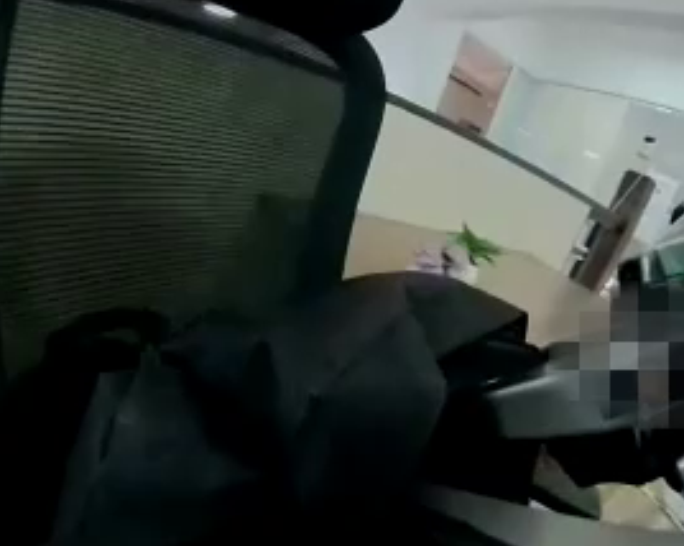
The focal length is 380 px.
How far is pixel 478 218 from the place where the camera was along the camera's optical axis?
3.564 ft

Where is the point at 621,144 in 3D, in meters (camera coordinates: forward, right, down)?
(3.305, 2.784, -1.299)

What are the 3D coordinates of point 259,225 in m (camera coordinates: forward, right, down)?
(0.359, -0.078, -0.045)

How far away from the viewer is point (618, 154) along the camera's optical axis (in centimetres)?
332.1

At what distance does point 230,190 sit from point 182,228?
55 mm

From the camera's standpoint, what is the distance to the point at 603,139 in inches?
135.52

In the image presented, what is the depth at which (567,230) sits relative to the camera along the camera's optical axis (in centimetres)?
132.9

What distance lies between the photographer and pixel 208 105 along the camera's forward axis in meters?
0.279

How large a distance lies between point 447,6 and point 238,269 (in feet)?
11.724

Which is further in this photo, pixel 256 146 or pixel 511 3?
pixel 511 3

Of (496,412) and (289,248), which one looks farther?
(289,248)

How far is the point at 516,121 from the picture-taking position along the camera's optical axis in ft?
13.901

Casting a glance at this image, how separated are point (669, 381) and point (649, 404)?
1.4 centimetres

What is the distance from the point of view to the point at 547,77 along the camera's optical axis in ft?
12.516

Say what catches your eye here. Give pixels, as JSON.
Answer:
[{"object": "crumpled black fabric bag", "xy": [271, 391]}]

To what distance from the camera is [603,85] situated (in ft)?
10.810

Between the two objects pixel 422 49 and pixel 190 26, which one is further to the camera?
pixel 422 49

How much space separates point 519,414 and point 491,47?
467.1 cm
